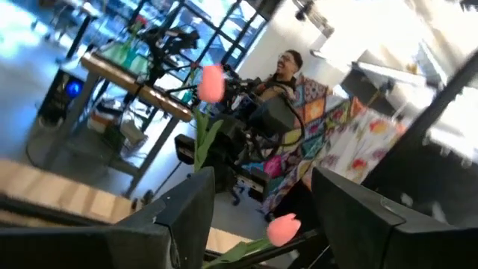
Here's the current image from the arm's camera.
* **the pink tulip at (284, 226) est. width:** 3.1 cm
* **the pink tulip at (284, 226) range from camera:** 32.4 cm
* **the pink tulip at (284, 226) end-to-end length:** 4.6 cm
